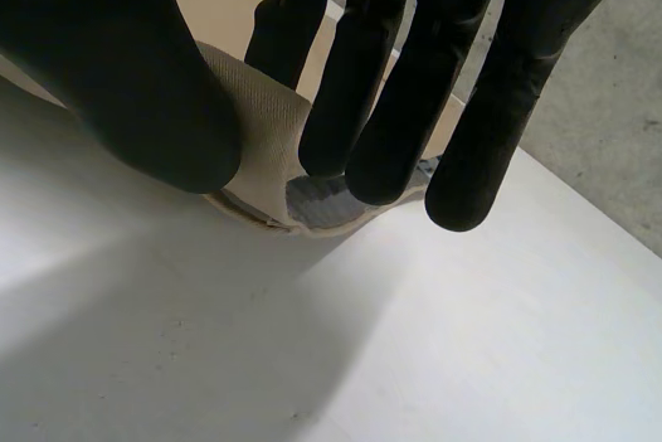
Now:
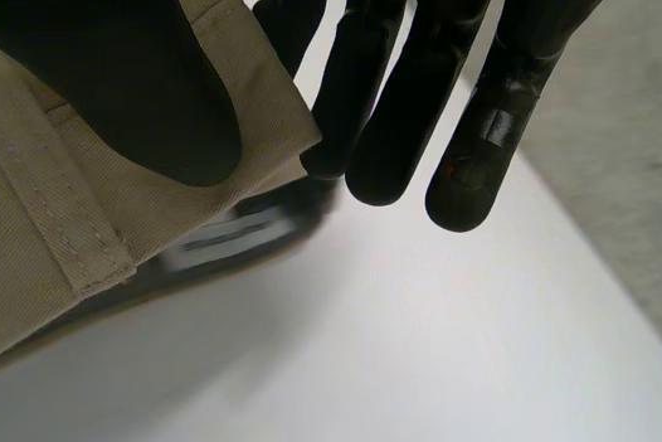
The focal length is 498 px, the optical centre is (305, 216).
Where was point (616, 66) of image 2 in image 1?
[586, 40]
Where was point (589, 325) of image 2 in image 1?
[642, 288]
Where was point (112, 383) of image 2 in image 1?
[235, 415]
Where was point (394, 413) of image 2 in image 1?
[517, 401]
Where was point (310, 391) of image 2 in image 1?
[431, 390]
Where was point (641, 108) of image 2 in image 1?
[621, 74]
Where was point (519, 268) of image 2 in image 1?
[561, 244]
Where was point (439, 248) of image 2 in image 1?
[488, 234]
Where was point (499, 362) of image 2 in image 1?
[584, 334]
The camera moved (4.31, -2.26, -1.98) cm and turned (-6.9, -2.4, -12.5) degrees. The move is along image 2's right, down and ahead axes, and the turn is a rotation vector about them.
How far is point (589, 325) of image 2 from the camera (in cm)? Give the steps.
Same point in image 1: (642, 288)
Lens distortion: small
Corrected for the turn = (642, 288) rotated by (6.9, 2.4, 12.5) degrees = (649, 303)
Disparity in x = 649 - 589 = 60 px
Pixels from centre = 649 - 305 = 344 px
Depth = (focal length · move right - pixels from centre · move ahead) / disparity = (498 · 4.31 - 344 · (-1.98)) / 60 = (2146.38 - (-681.12)) / 60 = 2827.5 / 60 = 47.1 cm
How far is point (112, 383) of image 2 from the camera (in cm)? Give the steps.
Same point in image 1: (235, 415)
Lens distortion: small
Corrected for the turn = (235, 415) rotated by (6.9, 2.4, 12.5) degrees = (225, 331)
Disparity in x = 225 - 112 = 113 px
Pixels from centre = 225 - 305 = -80 px
Depth = (focal length · move right - pixels from centre · move ahead) / disparity = (498 · 4.31 - (-80) · (-1.98)) / 113 = (2146.38 - 158.4) / 113 = 1987.98 / 113 = 17.6 cm
